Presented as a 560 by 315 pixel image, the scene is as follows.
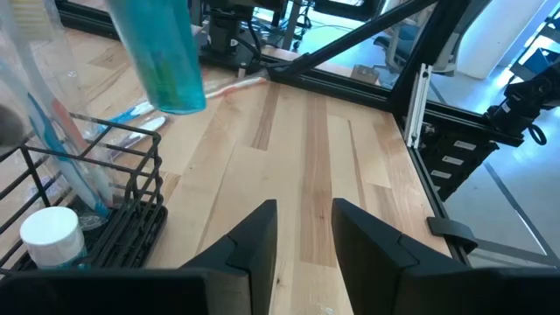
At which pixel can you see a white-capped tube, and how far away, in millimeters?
[52, 235], 137 millimeters

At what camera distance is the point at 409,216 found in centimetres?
35.3

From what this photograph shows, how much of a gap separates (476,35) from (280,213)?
165.05 inches

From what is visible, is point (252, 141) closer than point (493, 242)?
Yes

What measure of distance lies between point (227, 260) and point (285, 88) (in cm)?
50.3

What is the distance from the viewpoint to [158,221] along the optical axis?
247mm

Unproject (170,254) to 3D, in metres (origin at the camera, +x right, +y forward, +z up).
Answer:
(-0.097, 0.246, -0.082)

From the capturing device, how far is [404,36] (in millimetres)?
2105

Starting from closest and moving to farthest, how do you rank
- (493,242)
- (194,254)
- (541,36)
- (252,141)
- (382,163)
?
1. (194,254)
2. (252,141)
3. (382,163)
4. (493,242)
5. (541,36)

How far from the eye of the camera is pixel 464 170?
617 mm

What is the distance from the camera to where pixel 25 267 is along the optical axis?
0.202 metres

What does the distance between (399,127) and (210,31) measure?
0.387 m

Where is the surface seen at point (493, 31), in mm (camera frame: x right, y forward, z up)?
(2534, 3359, 1539)

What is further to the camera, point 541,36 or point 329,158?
point 541,36

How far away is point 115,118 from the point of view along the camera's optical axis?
349 millimetres

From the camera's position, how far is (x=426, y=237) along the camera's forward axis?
33.3 cm

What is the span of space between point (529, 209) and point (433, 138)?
1916mm

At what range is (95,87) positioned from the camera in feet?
1.306
